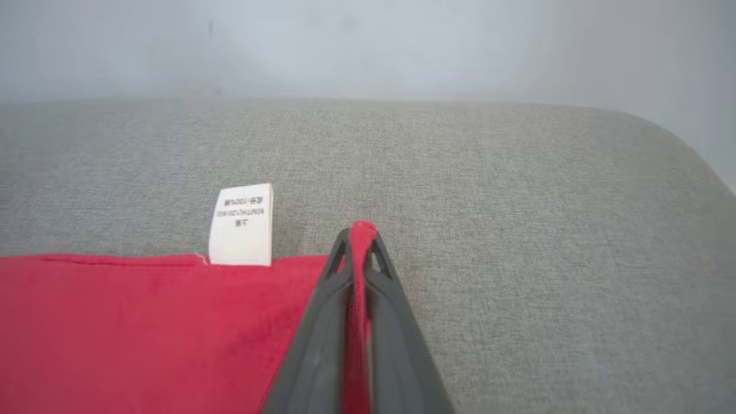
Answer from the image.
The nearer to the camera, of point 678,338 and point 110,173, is point 678,338.
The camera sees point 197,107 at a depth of 24.2cm.
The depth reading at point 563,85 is 37.1cm.
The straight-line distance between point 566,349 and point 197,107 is 30.8cm.
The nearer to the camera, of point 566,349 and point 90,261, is point 566,349.
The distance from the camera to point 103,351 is 11.7cm.
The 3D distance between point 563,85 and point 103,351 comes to 51.5cm.
